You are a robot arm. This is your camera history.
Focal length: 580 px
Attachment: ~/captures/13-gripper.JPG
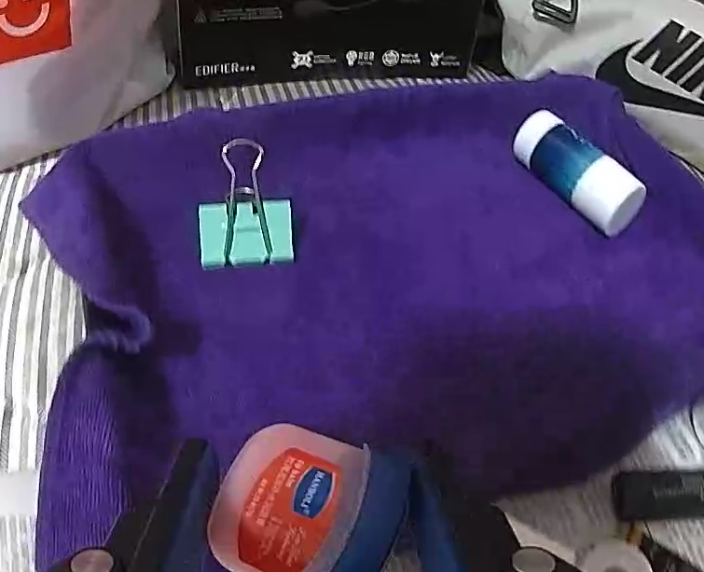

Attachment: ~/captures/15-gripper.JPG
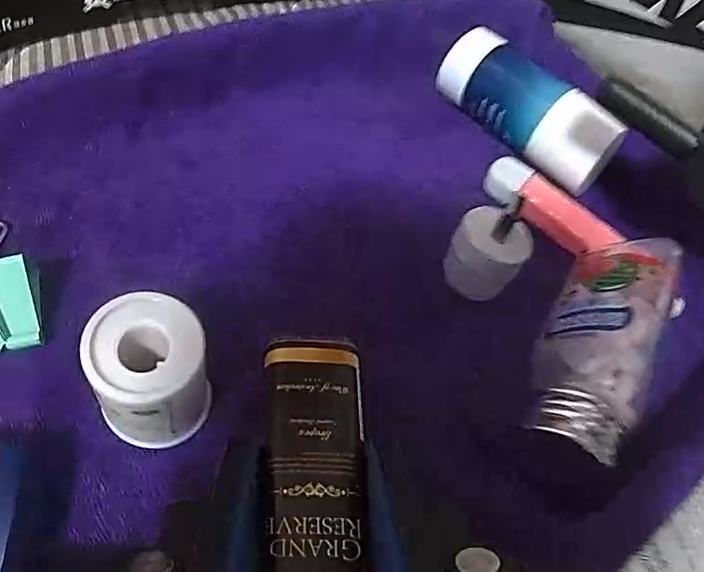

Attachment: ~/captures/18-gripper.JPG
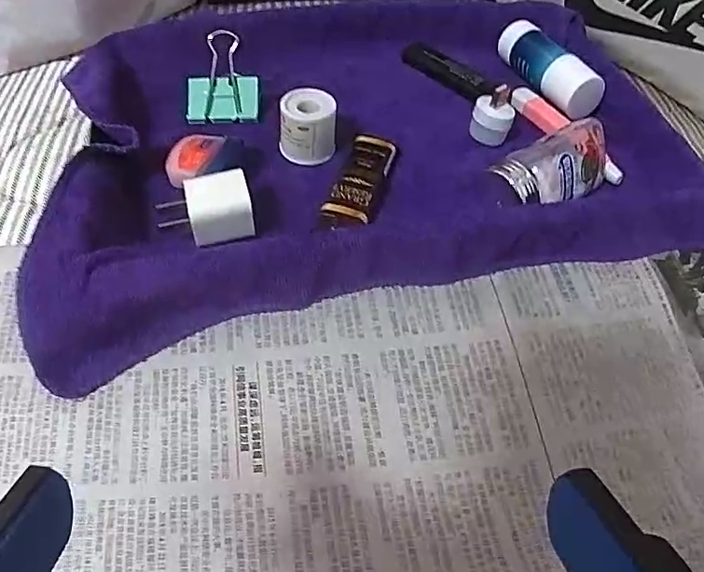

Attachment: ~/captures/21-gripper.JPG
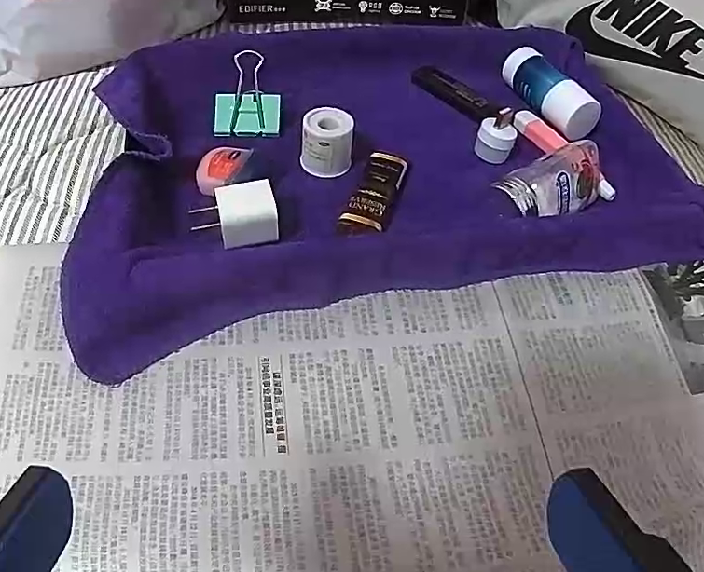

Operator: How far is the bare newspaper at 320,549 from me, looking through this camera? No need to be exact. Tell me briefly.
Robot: Around 8 in.
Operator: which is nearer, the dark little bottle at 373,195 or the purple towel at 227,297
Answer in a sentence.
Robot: The purple towel is closest.
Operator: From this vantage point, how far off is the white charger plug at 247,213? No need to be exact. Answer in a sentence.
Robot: It's 11 in away.
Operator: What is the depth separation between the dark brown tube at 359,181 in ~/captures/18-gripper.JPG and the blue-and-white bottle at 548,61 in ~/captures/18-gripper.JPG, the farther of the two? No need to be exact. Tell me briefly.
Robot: Just about 2 in.
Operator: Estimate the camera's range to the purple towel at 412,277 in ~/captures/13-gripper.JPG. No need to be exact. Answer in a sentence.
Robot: I'd say 10 in.
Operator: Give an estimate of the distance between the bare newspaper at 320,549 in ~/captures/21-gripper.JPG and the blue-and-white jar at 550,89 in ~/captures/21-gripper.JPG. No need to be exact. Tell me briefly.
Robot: 13 in or so.
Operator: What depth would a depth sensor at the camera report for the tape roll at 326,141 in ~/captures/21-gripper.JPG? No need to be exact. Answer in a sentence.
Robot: That's 12 in.
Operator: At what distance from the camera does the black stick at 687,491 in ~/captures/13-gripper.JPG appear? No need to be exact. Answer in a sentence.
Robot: It's about 8 in away.
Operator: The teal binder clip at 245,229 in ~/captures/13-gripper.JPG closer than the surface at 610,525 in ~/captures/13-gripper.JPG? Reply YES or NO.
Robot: NO
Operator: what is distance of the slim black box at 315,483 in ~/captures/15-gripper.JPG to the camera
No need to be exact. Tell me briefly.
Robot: Approximately 4 in.
